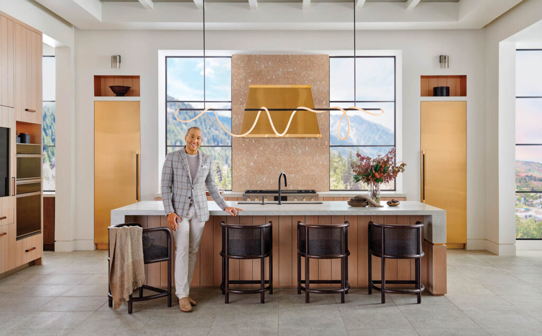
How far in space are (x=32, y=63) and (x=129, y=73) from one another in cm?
136

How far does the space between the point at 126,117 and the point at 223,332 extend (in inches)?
159

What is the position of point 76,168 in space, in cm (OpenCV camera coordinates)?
(-299, 1, 580)

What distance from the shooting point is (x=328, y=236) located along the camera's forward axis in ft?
11.2

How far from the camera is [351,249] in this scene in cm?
395

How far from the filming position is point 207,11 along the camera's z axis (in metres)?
5.53

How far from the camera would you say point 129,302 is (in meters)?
3.28

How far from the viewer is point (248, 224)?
12.8ft

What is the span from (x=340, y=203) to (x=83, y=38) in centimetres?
466

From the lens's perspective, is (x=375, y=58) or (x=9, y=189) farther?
(x=375, y=58)

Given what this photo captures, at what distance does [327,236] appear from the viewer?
3.43 meters

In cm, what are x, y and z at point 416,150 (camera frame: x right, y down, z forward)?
(226, -27, 587)

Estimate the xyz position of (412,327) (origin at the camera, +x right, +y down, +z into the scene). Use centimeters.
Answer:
(111, 125, 296)

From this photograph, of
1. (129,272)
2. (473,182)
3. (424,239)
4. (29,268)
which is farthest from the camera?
(473,182)

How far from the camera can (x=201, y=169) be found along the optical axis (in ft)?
11.4

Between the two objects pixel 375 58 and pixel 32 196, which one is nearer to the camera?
pixel 32 196

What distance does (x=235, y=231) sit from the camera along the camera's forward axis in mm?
3432

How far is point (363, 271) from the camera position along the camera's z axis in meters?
3.97

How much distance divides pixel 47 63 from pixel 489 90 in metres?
6.97

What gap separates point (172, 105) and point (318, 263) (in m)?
3.82

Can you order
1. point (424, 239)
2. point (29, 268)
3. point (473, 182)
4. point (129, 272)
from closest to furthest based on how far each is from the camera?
1. point (129, 272)
2. point (424, 239)
3. point (29, 268)
4. point (473, 182)

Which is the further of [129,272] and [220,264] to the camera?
[220,264]

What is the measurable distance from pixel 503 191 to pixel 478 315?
9.43ft
